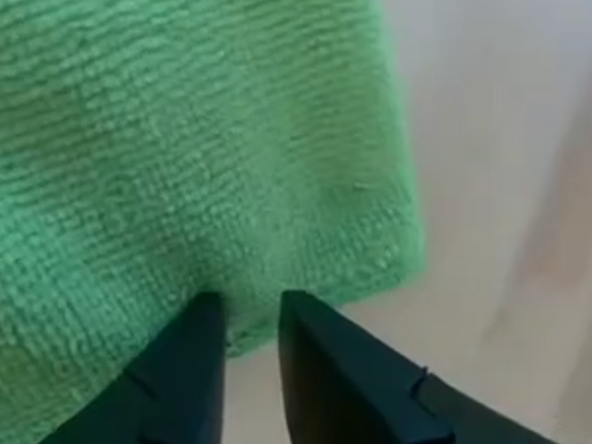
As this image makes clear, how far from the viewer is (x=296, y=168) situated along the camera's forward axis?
114 millimetres

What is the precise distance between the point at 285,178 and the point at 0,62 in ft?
0.170

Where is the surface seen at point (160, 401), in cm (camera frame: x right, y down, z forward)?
(-1.4, 1.9, 6.5)

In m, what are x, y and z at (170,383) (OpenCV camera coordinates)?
(-0.014, 0.018, 0.069)

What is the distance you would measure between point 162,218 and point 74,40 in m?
0.030

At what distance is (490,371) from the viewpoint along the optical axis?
0.579 ft

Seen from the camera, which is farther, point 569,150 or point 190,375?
point 569,150

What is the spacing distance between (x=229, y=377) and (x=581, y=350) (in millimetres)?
130

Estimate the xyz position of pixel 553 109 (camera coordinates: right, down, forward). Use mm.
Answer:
(61, -27, 166)

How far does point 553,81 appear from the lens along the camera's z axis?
0.163 m

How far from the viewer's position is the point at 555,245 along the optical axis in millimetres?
182

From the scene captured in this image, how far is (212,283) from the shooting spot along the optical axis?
0.108 meters

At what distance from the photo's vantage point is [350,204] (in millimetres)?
123

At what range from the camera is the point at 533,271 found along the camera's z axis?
7.01 inches

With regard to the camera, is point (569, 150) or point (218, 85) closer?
point (218, 85)

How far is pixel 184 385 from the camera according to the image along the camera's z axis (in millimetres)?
70

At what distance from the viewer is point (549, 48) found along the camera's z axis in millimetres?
159

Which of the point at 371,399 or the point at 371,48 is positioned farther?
the point at 371,48

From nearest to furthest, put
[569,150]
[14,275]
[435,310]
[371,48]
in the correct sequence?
[14,275], [371,48], [435,310], [569,150]

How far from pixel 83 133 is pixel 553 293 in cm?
14.3

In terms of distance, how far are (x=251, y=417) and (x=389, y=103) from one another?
0.213 ft

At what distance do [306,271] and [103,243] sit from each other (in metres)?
0.041

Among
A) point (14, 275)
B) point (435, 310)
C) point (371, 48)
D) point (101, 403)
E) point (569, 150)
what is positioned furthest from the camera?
point (569, 150)
